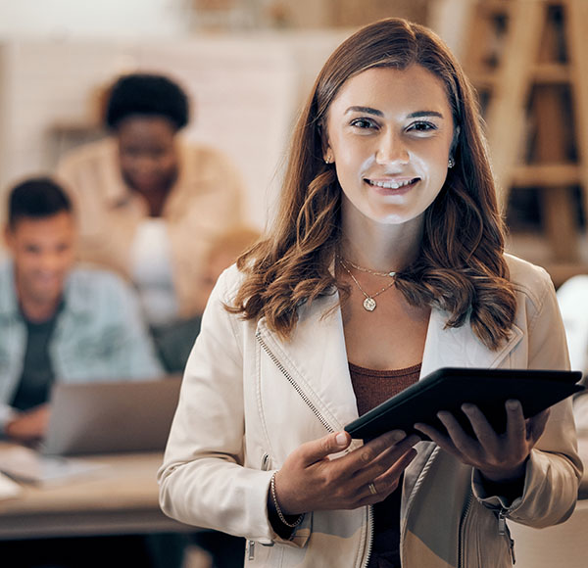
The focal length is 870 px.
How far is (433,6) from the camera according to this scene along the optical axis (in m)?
5.11

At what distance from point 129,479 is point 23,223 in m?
2.40

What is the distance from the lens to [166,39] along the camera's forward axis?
15.9 ft

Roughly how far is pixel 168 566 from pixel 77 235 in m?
2.28

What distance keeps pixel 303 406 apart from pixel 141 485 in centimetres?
105

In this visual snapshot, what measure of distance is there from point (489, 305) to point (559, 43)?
11.2 ft

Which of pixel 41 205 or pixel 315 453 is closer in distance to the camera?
pixel 315 453

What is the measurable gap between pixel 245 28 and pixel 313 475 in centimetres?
496

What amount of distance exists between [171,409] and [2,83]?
2985 millimetres

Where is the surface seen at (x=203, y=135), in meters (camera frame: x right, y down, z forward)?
(-0.49, -0.80, 4.71)

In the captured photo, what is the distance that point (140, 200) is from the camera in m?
4.62

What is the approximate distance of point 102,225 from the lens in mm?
4551

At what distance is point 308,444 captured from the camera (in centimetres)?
118

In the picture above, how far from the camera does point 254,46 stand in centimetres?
488

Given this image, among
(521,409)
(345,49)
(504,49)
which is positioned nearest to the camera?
(521,409)

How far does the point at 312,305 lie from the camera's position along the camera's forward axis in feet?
4.45

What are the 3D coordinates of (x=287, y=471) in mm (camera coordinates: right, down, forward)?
(-9, 258, 1202)

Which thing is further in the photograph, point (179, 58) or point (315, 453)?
point (179, 58)

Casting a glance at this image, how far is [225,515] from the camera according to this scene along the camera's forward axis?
126 cm

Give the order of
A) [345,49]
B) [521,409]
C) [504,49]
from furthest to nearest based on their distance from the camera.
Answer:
1. [504,49]
2. [345,49]
3. [521,409]

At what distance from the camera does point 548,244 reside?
4.34 meters

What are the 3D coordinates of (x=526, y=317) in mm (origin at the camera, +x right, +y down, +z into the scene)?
(347, 50, 1305)

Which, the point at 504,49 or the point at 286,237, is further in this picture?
the point at 504,49
